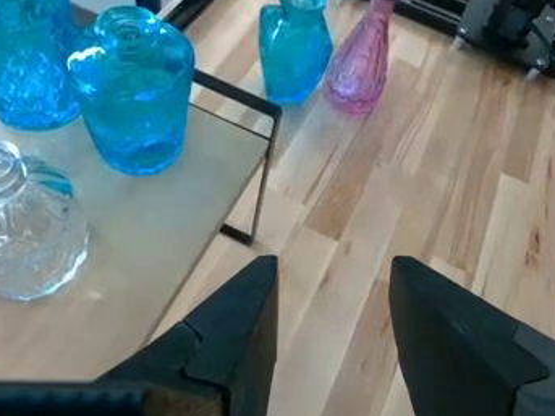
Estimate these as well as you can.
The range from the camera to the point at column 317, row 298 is 18.4 inches.
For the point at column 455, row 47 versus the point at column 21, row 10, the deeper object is the point at column 455, row 47.
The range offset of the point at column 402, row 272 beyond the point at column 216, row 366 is 1.4 inches.
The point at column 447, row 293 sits 3.4 inches from the camera.
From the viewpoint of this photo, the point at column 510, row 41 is 26.6 inches away.
